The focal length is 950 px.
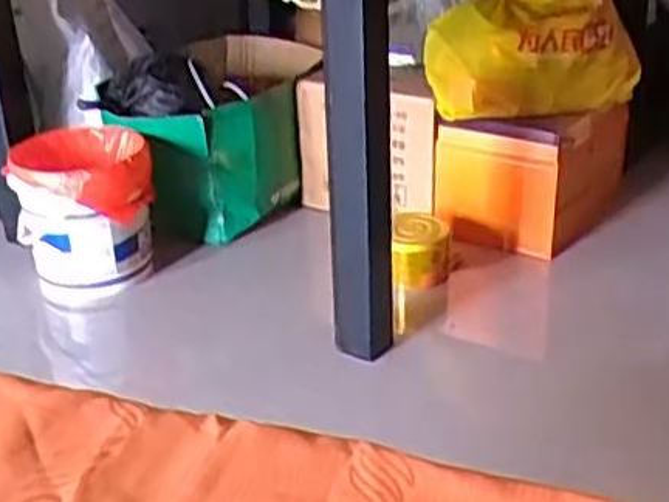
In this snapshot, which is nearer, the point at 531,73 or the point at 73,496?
the point at 73,496

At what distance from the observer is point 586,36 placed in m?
1.83

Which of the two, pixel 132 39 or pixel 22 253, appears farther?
pixel 132 39

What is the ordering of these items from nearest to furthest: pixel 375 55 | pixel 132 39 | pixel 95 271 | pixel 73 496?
pixel 73 496 < pixel 375 55 < pixel 95 271 < pixel 132 39

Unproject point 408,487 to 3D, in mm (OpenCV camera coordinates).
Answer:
(42, 134, 541)

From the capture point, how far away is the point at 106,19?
2.22 meters

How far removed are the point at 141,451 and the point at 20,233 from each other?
127.6 centimetres

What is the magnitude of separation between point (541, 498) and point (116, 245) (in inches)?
53.22

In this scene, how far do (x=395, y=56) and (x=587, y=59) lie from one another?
1.255ft

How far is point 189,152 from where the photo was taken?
181.6 centimetres

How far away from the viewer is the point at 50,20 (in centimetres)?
198.1

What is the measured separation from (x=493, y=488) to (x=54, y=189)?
126.4cm

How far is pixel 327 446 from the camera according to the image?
22.39 inches

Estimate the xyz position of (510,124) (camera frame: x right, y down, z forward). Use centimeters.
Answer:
(33.0, -23.7, 178.9)

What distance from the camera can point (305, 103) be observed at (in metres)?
1.89

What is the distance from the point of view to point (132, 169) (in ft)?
5.68

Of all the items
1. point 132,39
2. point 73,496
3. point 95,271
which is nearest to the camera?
point 73,496

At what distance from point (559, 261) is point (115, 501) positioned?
1.48m

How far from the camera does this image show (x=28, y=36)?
2.00 metres

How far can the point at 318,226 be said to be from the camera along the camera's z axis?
203.6 centimetres

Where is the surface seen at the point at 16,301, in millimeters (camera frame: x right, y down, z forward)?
(-601, 95, 1772)

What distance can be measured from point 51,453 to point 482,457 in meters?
1.76
